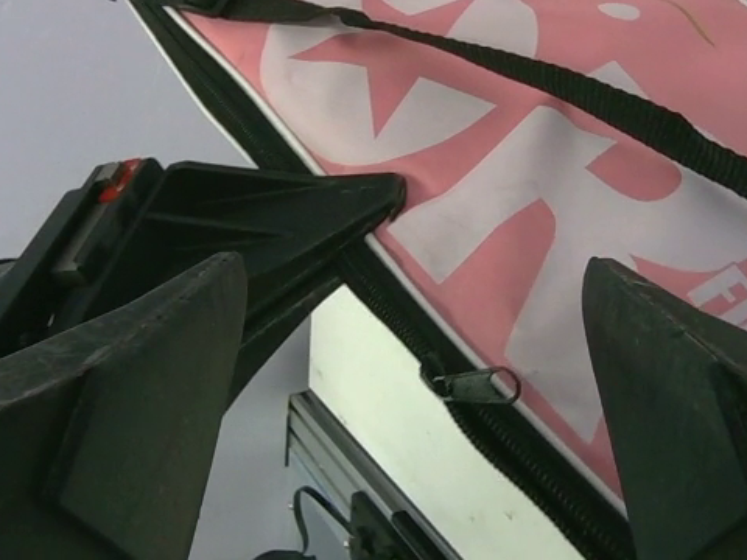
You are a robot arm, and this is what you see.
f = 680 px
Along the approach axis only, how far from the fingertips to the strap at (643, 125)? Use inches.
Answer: 3.3in
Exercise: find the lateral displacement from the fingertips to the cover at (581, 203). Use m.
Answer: 0.053m to the right
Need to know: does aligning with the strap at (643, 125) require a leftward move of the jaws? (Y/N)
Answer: N
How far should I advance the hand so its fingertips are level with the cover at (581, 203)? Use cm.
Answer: 5.3cm
